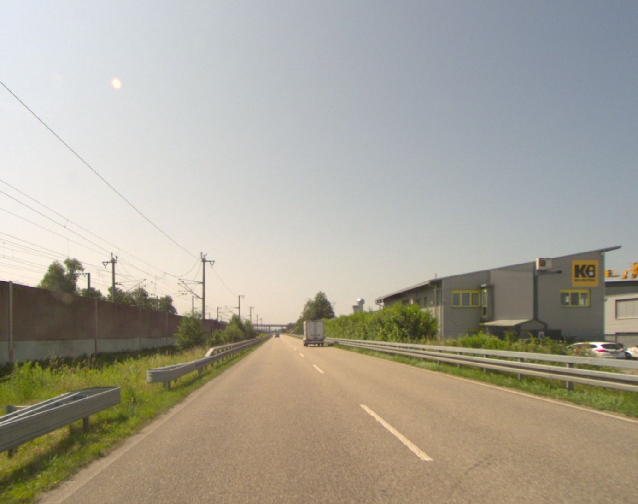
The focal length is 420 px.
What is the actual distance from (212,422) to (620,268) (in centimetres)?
9200

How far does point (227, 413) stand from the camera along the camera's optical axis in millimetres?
8292

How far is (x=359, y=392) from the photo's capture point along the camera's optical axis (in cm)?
1110

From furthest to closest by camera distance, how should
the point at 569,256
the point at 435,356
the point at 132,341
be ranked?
1. the point at 569,256
2. the point at 132,341
3. the point at 435,356

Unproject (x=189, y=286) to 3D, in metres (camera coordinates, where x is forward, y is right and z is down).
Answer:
(55.95, -17.90, 4.63)

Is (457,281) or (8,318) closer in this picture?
(8,318)

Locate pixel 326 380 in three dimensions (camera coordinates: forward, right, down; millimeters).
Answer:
(14067, 236, 4418)

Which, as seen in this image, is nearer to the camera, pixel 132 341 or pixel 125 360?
pixel 125 360

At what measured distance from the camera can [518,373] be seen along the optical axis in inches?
459

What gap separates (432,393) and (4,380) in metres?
11.9

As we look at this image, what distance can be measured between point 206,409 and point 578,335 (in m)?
33.2

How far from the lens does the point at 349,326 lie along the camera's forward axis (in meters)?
44.8

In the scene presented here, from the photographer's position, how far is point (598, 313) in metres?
34.3

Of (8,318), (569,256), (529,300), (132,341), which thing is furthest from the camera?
(569,256)

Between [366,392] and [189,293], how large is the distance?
164 ft

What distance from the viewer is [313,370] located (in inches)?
695

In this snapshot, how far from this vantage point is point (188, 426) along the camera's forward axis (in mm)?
7107

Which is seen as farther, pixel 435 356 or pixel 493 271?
pixel 493 271

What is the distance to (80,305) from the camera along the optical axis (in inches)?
787

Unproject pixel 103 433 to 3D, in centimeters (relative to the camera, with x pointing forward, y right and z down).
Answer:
(643, -372, 307)

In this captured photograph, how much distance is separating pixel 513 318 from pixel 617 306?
21282 mm

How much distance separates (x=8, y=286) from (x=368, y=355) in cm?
2044

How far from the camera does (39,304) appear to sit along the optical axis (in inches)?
643
